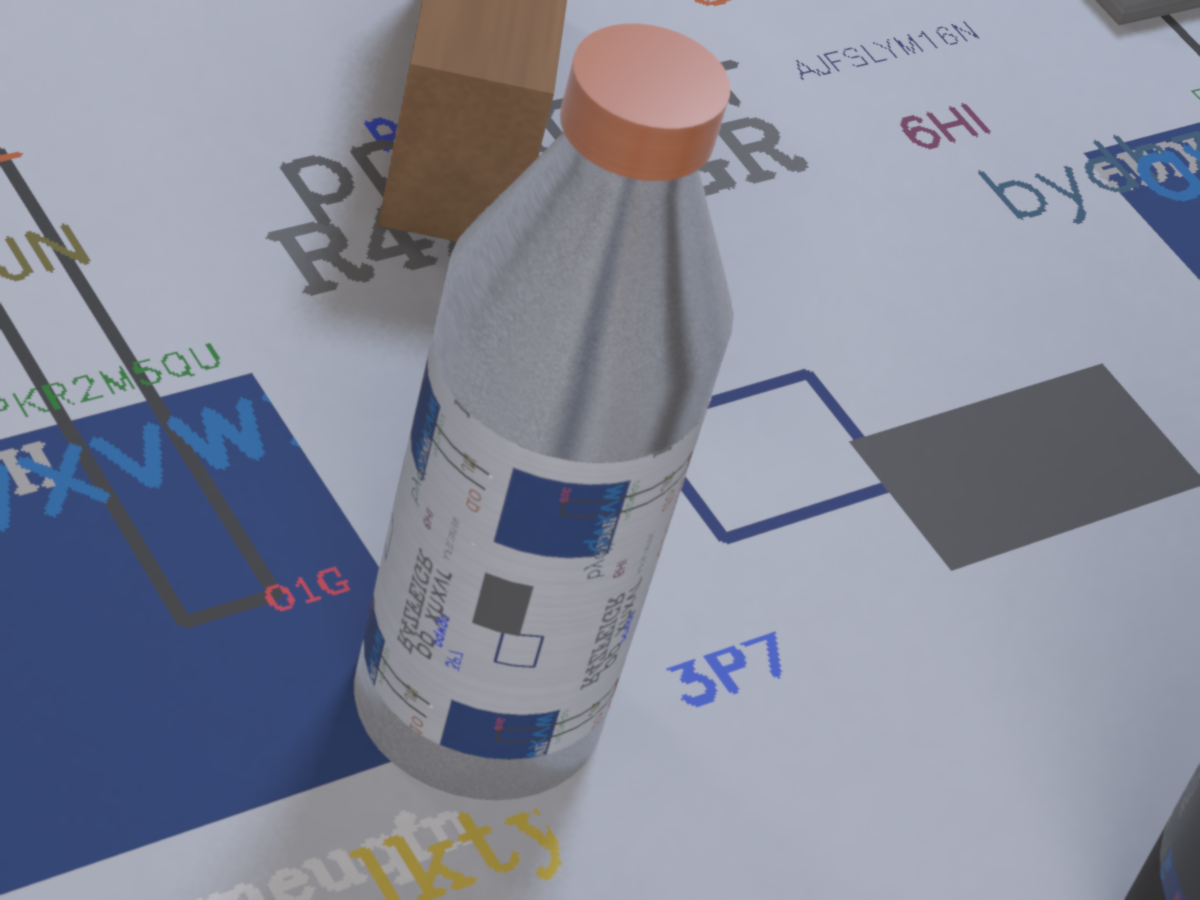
[INFO] depth of the bottle located at (553, 431): 59.4 centimetres
[INFO] measured depth of the spot at (415, 49): 76.7 centimetres
[INFO] distance the bottle located at (553, 431) to the spot at (549, 472): 1.1 centimetres
[INFO] distance from camera to the spot at (398, 555): 64.7 centimetres
[INFO] the spot at (549, 472) distance to camera: 60.2 centimetres
[INFO] distance the spot at (415, 49) to the spot at (774, 436): 13.4 centimetres
[INFO] the spot at (774, 436) depth value: 77.7 centimetres
